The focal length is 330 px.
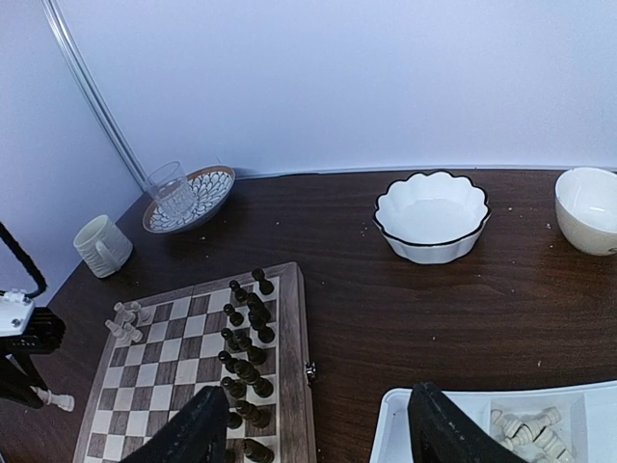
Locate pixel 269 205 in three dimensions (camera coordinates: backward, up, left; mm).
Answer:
(-554, 39, 75)

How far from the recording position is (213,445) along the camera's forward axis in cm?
8.2

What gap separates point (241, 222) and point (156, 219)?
205mm

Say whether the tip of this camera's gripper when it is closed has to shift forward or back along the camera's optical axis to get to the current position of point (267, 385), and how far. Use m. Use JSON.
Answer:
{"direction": "forward", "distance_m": 0.177}

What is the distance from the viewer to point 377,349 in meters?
0.30

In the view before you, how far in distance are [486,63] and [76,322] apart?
0.79 m

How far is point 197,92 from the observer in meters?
0.59

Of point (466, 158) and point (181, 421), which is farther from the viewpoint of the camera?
point (466, 158)

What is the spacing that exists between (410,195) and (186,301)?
0.33 m

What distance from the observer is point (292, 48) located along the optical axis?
1.553 feet

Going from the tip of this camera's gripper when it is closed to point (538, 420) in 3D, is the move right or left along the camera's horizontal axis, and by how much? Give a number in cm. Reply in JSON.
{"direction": "right", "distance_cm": 17.6}

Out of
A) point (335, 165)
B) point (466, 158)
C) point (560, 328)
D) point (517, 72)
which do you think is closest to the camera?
point (560, 328)

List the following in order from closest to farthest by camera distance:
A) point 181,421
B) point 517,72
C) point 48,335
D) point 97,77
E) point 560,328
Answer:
1. point 181,421
2. point 48,335
3. point 560,328
4. point 517,72
5. point 97,77

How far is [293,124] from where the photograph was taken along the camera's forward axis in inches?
22.48

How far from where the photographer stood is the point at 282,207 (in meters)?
0.54

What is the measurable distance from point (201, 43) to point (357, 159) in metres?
0.36

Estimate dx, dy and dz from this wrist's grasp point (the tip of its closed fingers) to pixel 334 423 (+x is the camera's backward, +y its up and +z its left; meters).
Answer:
(-0.162, -0.118, -0.017)

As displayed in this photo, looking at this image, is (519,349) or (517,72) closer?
(519,349)

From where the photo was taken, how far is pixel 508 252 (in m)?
0.33

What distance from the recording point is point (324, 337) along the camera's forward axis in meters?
0.33

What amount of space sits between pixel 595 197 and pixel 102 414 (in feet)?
2.10

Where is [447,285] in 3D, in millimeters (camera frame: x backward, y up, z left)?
(-330, -62, -145)

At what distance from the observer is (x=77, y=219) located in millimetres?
673

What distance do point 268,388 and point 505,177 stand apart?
42.7 centimetres

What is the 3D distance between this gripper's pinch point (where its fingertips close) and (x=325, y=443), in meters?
0.20

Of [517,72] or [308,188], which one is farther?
[308,188]

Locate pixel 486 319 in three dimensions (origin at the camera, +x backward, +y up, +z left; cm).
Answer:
(-28.3, -8.9, -17.0)
